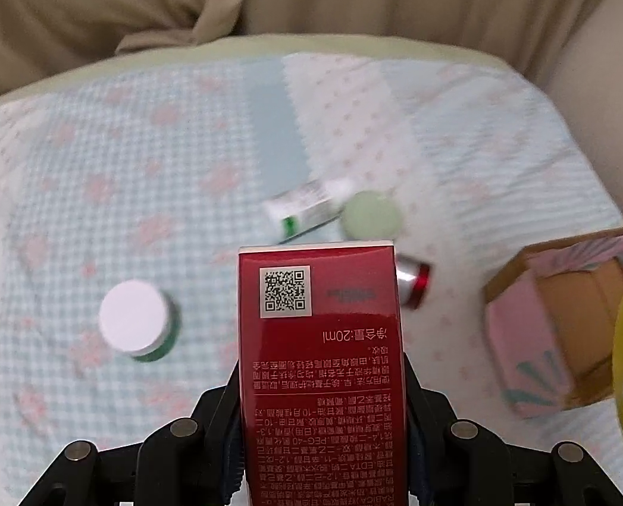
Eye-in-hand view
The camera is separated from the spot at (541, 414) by 0.32 m.
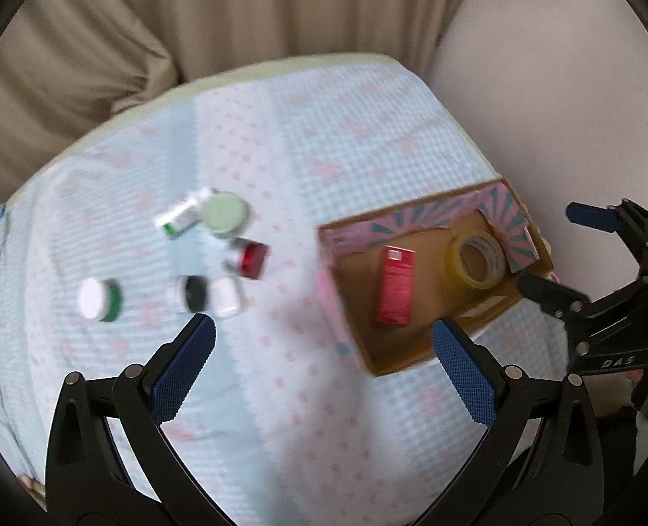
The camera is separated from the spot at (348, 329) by 0.26 m.
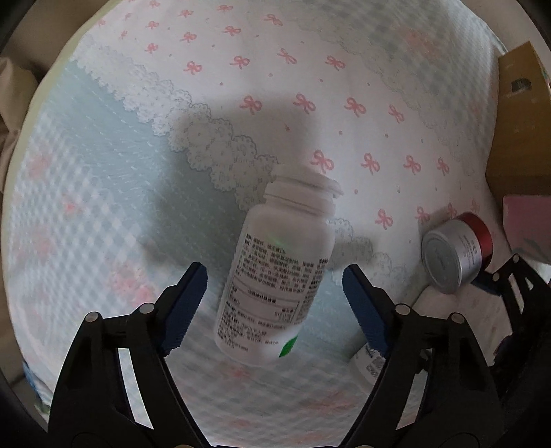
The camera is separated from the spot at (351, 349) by 0.14 m.
